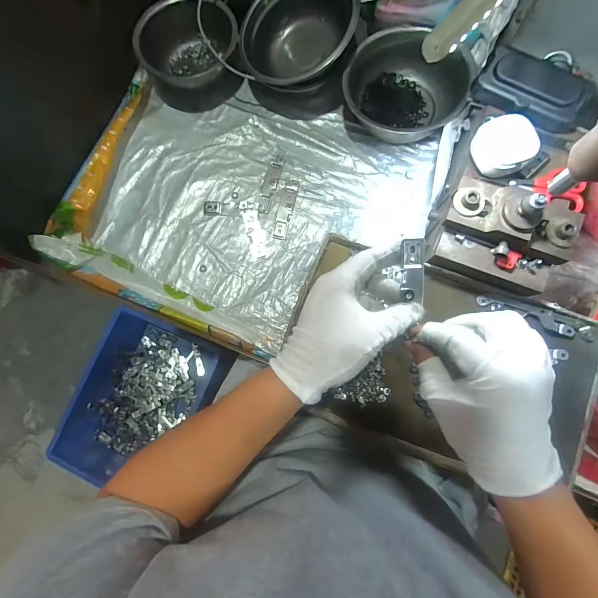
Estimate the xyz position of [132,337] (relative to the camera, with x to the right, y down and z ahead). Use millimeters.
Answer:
(-544, 124, 1059)

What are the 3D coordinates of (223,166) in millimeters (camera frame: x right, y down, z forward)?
(-113, -197, 483)

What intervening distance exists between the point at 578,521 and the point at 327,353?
218mm

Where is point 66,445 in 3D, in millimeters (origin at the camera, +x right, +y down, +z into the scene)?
(-669, 423, 936)

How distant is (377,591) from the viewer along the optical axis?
0.202m

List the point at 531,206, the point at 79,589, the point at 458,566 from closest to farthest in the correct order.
1. the point at 79,589
2. the point at 458,566
3. the point at 531,206

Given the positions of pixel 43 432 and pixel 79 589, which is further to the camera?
pixel 43 432

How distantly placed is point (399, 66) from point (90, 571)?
0.646 metres

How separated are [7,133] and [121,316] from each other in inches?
26.96

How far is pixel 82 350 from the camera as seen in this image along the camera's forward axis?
3.798 ft

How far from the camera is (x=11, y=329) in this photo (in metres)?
1.189

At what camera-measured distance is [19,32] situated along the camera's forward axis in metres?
0.351

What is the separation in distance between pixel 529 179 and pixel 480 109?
11.5 cm

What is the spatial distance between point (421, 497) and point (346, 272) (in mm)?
229

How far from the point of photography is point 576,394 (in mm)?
325

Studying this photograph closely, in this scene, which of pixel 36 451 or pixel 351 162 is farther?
pixel 36 451

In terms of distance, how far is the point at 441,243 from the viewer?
1.108 ft

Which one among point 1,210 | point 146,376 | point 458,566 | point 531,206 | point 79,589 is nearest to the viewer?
point 79,589

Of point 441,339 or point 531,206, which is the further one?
point 531,206

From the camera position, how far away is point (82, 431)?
98.1cm

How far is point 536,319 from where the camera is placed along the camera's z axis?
0.343 m

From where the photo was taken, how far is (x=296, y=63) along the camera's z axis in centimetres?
49.9

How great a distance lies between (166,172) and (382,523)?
50.9cm
